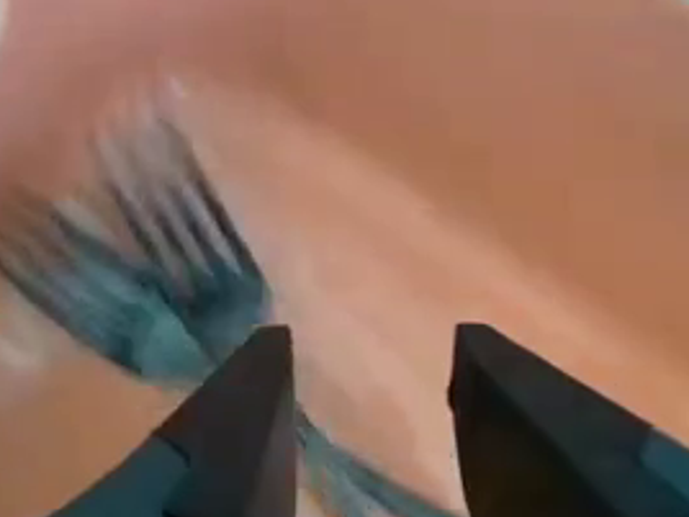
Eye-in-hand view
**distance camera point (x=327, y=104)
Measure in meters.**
It's 0.249 m away.

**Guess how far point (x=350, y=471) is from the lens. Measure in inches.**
9.8 in.

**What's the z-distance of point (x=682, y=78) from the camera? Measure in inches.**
Maybe 8.0 in.

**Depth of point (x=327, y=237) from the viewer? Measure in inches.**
Close to 10.1 in.

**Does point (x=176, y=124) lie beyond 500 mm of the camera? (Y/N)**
N

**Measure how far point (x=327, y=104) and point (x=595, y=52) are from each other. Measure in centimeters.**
That's roughly 8.0 cm.

